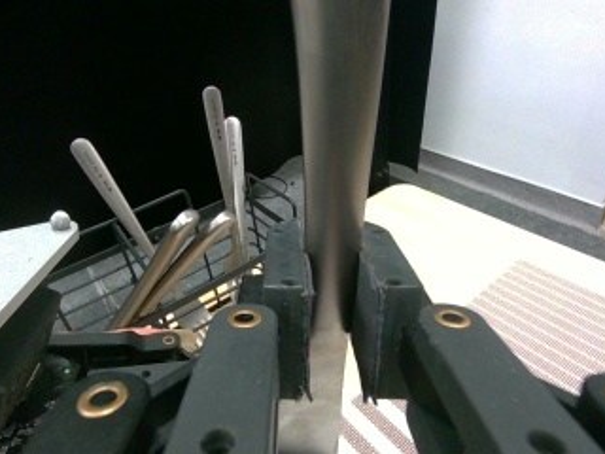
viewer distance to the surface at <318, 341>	4 inches
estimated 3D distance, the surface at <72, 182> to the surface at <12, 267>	44 inches
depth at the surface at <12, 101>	36 inches
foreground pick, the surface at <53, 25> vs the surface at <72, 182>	the surface at <53, 25>
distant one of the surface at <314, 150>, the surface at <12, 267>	the surface at <12, 267>
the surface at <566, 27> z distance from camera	48 inches
